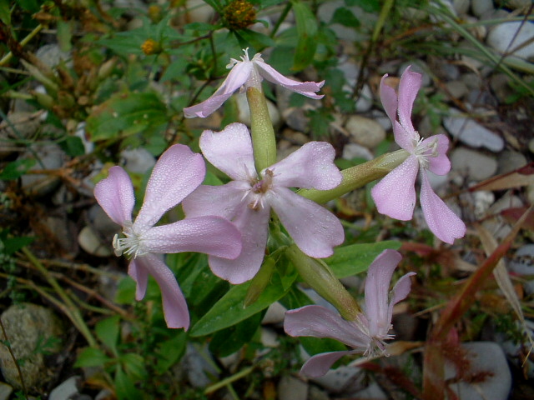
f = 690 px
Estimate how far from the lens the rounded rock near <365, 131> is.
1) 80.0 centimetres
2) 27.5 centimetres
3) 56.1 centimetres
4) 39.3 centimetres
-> 2
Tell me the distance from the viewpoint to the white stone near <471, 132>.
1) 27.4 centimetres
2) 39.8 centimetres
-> 1
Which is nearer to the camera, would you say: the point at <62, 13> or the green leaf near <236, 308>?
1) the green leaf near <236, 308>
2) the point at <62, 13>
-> 1
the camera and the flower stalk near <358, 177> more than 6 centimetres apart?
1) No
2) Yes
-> 2
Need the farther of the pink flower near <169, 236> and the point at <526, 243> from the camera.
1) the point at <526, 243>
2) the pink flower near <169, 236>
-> 1
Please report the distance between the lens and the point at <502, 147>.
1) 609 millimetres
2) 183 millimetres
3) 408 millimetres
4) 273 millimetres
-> 4
